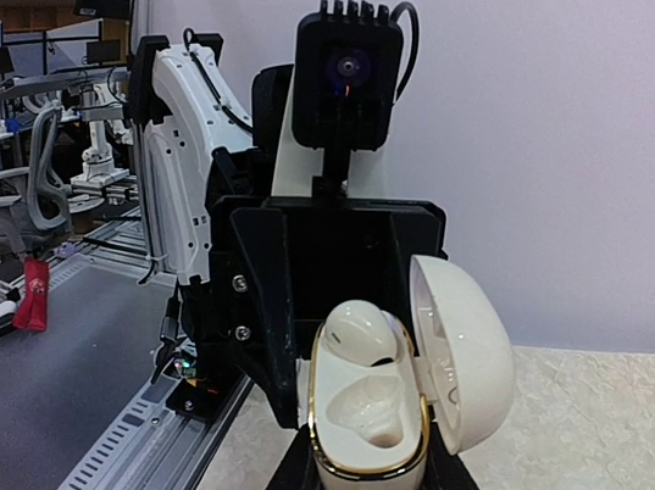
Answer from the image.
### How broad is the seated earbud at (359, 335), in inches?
0.5 in

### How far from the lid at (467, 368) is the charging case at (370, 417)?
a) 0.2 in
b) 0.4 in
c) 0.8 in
c) 0.8 in

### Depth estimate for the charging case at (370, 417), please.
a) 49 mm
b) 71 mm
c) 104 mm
b) 71 mm

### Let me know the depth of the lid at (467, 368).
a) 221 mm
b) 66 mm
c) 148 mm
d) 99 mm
b) 66 mm

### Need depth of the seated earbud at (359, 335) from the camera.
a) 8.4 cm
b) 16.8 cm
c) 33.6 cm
a) 8.4 cm

